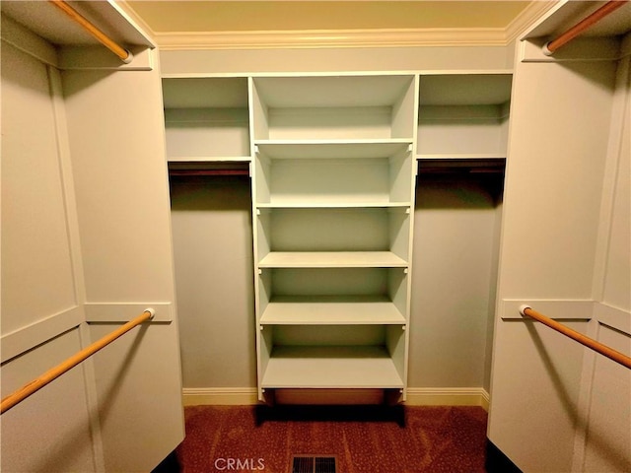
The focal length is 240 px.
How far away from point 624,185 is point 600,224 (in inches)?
7.0

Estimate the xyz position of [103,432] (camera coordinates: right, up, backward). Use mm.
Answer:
(-1110, -1023, -1258)

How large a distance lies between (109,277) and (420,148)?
197 centimetres

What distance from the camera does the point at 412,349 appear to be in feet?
5.90

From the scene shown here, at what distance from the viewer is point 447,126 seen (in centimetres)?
163

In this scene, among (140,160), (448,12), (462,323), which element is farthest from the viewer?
(462,323)

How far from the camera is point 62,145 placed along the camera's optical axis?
1.09 metres

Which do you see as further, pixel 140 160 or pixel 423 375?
pixel 423 375

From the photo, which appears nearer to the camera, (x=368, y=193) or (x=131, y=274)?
(x=131, y=274)

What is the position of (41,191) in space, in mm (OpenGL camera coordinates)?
(-1158, 190, -1019)

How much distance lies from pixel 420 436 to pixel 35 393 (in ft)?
6.75

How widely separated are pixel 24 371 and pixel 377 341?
1832 millimetres

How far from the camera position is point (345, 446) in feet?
4.95

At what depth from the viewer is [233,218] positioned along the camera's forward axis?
1700mm

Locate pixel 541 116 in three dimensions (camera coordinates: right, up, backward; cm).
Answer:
(102, 54, -109)

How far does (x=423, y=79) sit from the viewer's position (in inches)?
52.2

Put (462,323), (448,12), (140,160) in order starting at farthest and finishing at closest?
1. (462,323)
2. (448,12)
3. (140,160)

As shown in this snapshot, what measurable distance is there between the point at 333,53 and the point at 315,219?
107cm

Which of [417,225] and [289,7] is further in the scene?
[417,225]

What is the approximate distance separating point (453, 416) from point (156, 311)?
208 centimetres

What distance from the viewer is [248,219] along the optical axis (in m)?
1.70

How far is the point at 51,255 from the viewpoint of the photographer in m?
1.05

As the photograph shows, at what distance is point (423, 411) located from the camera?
5.84ft
